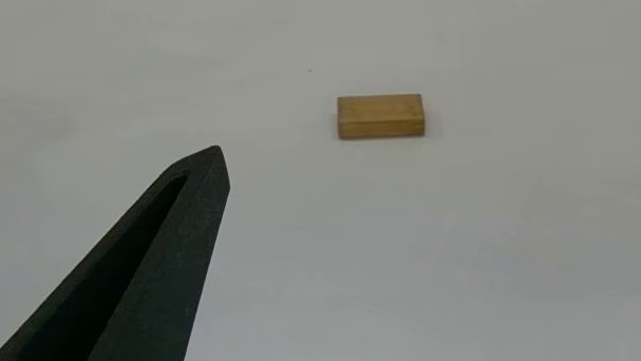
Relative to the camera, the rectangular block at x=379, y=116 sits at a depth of 45.0 cm.
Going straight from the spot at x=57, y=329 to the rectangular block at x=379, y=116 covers 37.3 cm.
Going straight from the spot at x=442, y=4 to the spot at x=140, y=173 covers 28.8 cm.
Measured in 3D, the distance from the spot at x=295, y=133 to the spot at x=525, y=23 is 22.2 cm.
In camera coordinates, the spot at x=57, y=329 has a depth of 9.0 cm.
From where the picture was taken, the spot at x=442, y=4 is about 57.5 cm away.
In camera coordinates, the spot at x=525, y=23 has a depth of 54.4 cm.
